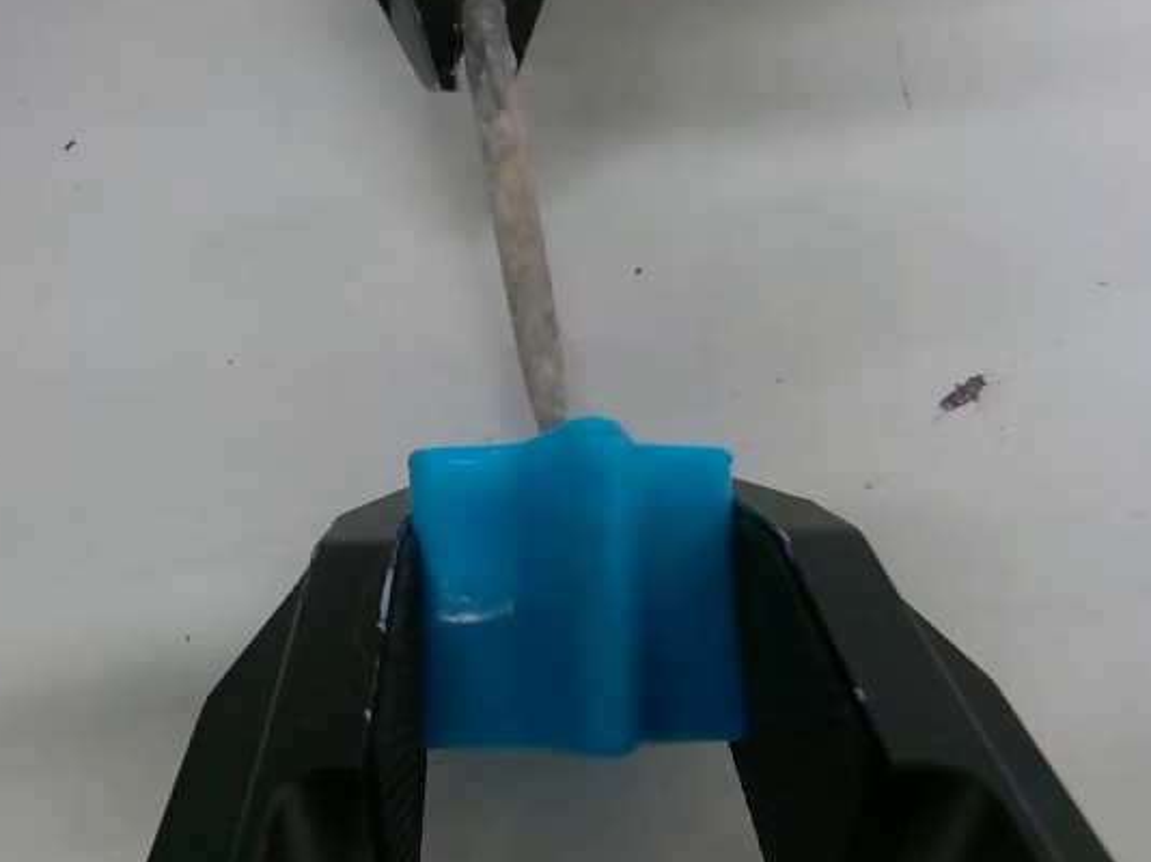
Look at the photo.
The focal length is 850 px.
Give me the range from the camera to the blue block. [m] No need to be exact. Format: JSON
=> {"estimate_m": 0.08}
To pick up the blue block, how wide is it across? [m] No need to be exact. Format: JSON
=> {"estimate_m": 0.03}
